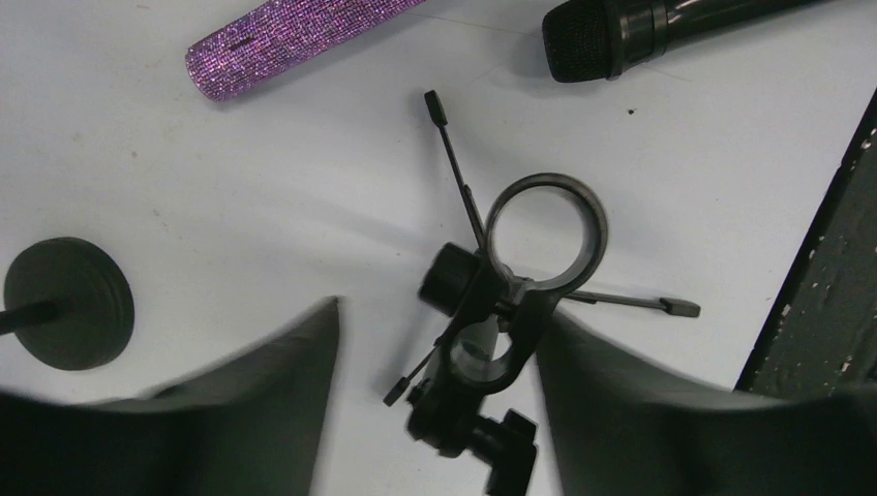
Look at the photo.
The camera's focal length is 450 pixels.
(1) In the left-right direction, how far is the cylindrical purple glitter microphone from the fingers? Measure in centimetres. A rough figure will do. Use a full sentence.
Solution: To line the gripper up with the cylindrical purple glitter microphone, it needs to move 9 centimetres left.
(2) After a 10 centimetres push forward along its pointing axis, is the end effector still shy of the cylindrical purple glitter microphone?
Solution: yes
